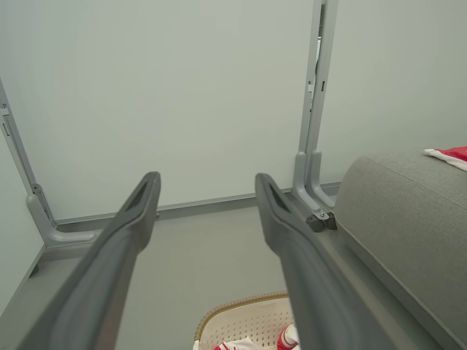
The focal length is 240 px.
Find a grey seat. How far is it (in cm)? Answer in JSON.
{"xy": [424, 217], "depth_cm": 45.7}
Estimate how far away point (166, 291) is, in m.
0.665
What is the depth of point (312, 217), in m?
0.843
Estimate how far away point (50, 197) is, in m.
0.817
